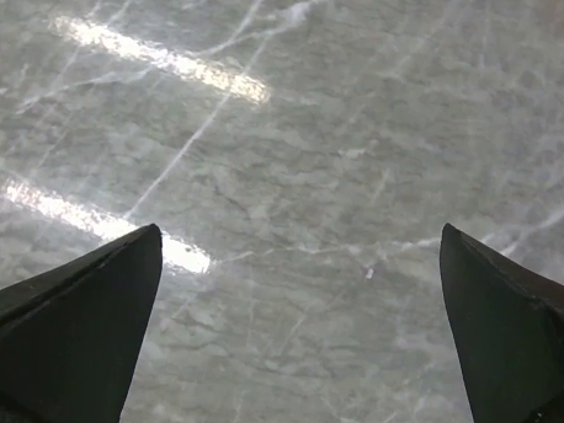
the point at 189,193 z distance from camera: 13.7 in.
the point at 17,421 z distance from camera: 3.4 in.
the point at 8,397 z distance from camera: 3.2 in.
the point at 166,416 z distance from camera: 14.5 in.
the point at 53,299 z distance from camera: 3.7 in.
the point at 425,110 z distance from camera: 12.5 in.
